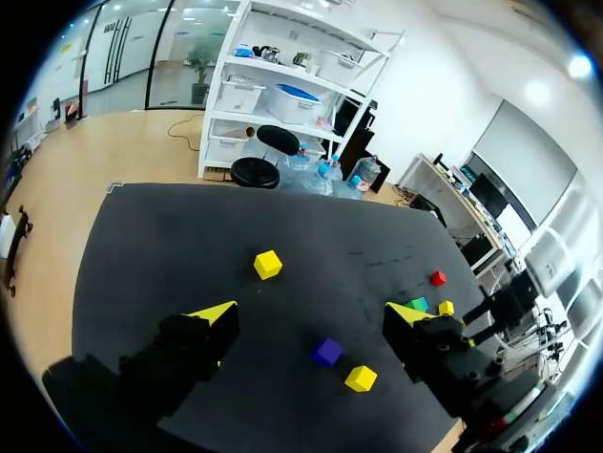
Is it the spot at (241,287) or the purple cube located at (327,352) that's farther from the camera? spot at (241,287)
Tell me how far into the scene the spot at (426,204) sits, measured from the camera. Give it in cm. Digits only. 240.8
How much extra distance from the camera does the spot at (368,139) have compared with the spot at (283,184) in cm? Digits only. 31.9
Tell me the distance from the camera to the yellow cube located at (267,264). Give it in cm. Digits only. 29.3
